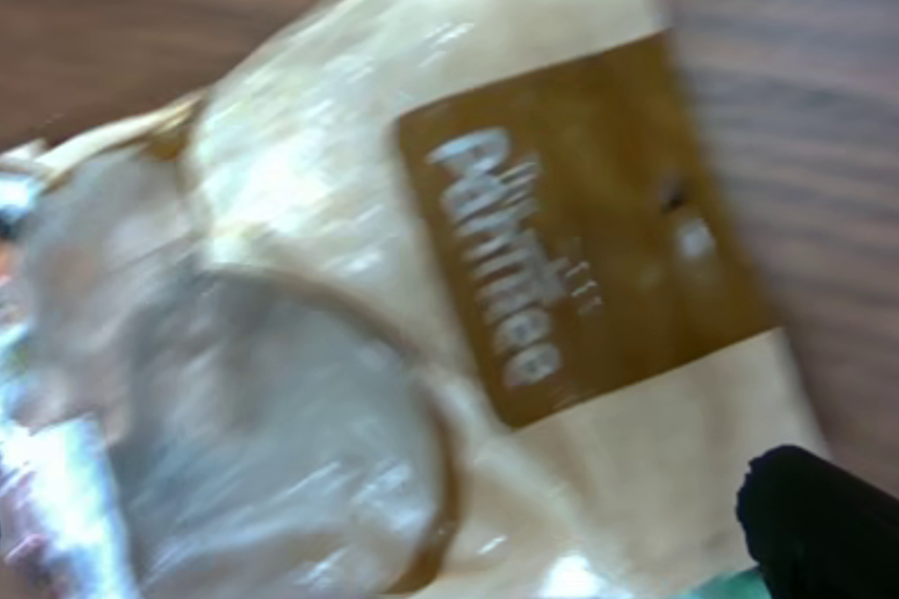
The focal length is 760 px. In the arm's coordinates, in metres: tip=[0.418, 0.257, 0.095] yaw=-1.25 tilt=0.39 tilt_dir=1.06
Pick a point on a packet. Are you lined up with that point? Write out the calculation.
Packet: at (349, 323)
Spot straight below the gripper: (475, 335)
Gap right in the picture: about -0.027 m
Gap up in the picture: about 0.001 m
Picture right, in the arm's axes = (cos(yaw), sin(yaw)) = (cos(-1.25), sin(-1.25)) = (0.315, -0.949)
Picture up, in the arm's axes = (-sin(yaw), cos(yaw)) = (0.949, 0.315)
Move = gap right * picture right + gap up * picture up = -0.027 * (0.315, -0.949) + 0.001 * (0.949, 0.315) = (-0.008, 0.026) m
New position = tip + move = (0.418, 0.257) + (-0.008, 0.026) = (0.410, 0.283) m
Distance to move = sqrt((-0.008)^2 + 0.026^2) = 0.027 m
Lined up (within 0.02 m)? 0.027 >= 0.02, so no
